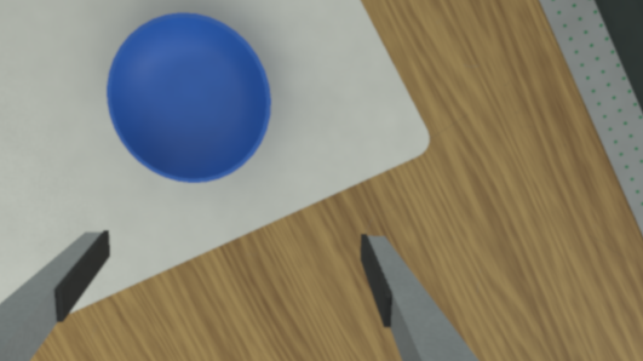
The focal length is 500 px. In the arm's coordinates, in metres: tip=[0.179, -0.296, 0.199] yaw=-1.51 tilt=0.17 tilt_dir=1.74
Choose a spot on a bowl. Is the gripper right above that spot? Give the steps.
Bowl: pixel (188, 97)
Where the gripper would land: (317, 97)
Gap right in the picture: about -0.089 m
Gap up in the picture: about -0.003 m
Picture right, in the arm's axes = (cos(yaw), sin(yaw)) = (cos(-1.51), sin(-1.51)) = (0.061, -0.998)
Picture up, in the arm's axes = (-sin(yaw), cos(yaw)) = (0.998, 0.061)
Move = gap right * picture right + gap up * picture up = -0.089 * (0.061, -0.998) + (-0.003) * (0.998, 0.061) = (-0.008, 0.089) m
Target = tip + move = (0.179, -0.296) + (-0.008, 0.089) = (0.171, -0.207) m
Length of the move = sqrt((-0.008)^2 + 0.089^2) = 0.089 m
Lined up (within 0.02 m)? 0.089 >= 0.02, so no
